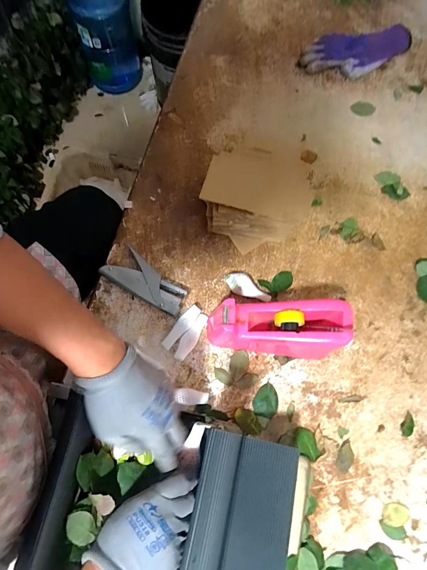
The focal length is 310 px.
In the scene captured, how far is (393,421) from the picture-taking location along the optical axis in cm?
50.2

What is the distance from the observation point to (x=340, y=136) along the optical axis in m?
0.690

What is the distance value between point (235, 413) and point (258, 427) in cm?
4.1

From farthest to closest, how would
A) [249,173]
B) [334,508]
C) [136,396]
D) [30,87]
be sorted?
[30,87]
[249,173]
[334,508]
[136,396]

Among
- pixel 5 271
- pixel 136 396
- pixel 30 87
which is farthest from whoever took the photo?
pixel 30 87

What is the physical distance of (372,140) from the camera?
0.683m

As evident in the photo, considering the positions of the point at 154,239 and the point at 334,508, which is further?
the point at 154,239

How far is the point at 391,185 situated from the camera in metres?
0.637

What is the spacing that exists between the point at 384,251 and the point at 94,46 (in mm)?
1564

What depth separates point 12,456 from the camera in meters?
0.276

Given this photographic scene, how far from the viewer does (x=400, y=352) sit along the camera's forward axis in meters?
0.541

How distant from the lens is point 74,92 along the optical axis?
154.6 cm

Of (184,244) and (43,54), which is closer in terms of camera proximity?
(184,244)

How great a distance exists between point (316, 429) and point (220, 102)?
0.655m

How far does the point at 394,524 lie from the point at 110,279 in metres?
0.591

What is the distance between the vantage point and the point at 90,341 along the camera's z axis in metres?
0.294

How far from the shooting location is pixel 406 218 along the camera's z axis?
2.072 ft

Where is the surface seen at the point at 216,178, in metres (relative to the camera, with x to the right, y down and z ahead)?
(0.003, -0.173, 0.554)

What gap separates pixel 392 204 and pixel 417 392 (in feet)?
1.137

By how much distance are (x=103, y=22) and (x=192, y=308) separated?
1439 millimetres

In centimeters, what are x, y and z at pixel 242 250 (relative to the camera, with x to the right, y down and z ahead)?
(5.1, -5.8, 58.8)

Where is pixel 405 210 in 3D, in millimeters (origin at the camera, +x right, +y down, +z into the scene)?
(359, -133, 635)

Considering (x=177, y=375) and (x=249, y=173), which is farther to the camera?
(x=249, y=173)
